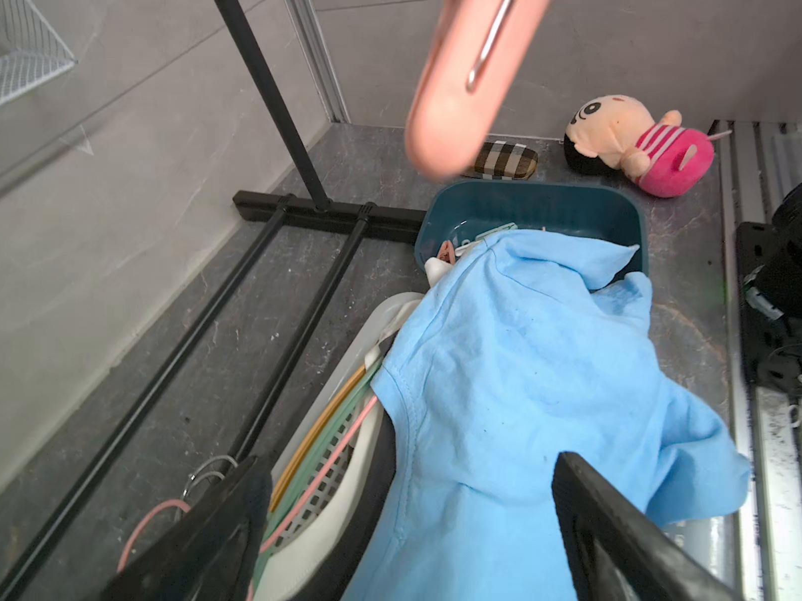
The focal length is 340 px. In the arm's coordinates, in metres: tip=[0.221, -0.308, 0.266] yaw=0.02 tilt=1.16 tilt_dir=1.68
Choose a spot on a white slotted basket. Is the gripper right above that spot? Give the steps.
White slotted basket: at (337, 468)
Going straight down, the gripper lands at: (455, 524)
Offset right in the picture ~ -0.087 m
Offset up in the picture ~ 0.039 m
Picture right, in the arm's axes = (cos(yaw), sin(yaw)) = (cos(0.02), sin(0.02)) = (1.000, 0.020)
Picture up, in the arm's axes = (-sin(yaw), cos(yaw)) = (-0.020, 1.000)
Move = offset right * picture right + offset up * picture up = -0.087 * (1.000, 0.020) + 0.039 * (-0.020, 1.000) = (-0.088, 0.037) m
Goal = tip + move = (0.221, -0.308) + (-0.088, 0.037) = (0.133, -0.271) m
Distance to move = sqrt((-0.088)**2 + 0.037**2) = 0.095 m
Lined up (within 0.02 m)? 0.095 >= 0.02, so no
